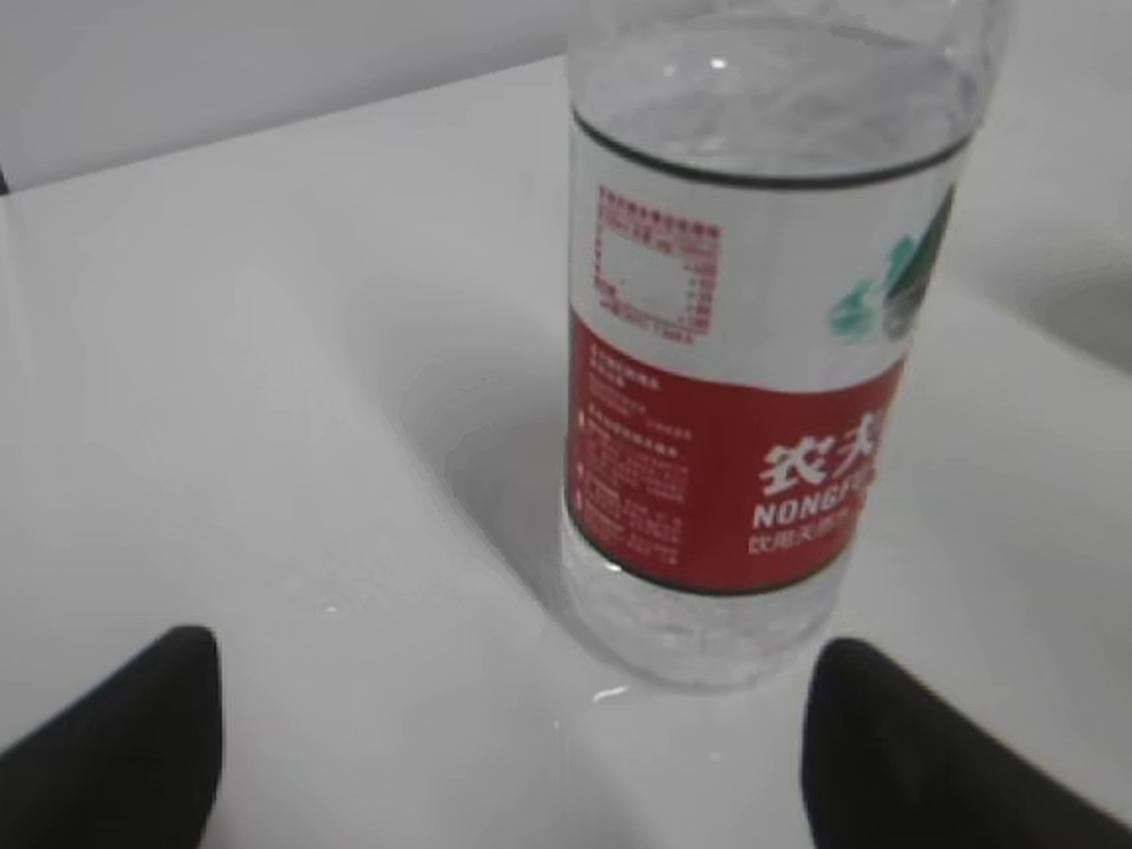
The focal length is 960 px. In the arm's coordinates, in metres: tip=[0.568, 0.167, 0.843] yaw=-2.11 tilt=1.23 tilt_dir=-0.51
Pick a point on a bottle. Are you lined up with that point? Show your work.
Bottle: at (741, 376)
Spot straight below the gripper: below the picture
Offset right in the picture ≈ 0.035 m
Offset up in the picture ≈ 0.047 m
Picture right, in the arm's axes = (cos(yaw), sin(yaw)) = (cos(-2.11), sin(-2.11)) = (-0.513, -0.858)
Picture up, in the arm's axes = (-sin(yaw), cos(yaw)) = (0.858, -0.513)
Move = offset right * picture right + offset up * picture up = 0.035 * (-0.513, -0.858) + 0.047 * (0.858, -0.513) = (0.022, -0.054) m
New position = tip + move = (0.568, 0.167) + (0.022, -0.054) = (0.590, 0.113) m
Length of the move = sqrt(0.022^2 + (-0.054)^2) = 0.058 m
Lined up (within 0.02 m)? 0.058 >= 0.02, so no
